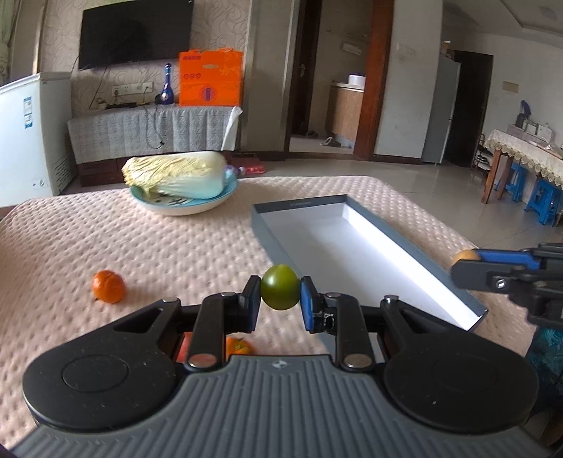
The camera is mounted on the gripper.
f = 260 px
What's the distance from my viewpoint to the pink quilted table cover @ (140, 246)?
33.5 centimetres
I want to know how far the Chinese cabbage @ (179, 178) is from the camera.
42.3 centimetres
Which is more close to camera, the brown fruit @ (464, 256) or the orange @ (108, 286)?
The brown fruit
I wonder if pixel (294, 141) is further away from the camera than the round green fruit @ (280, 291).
Yep
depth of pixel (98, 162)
148.2 centimetres
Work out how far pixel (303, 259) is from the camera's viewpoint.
34.6 centimetres
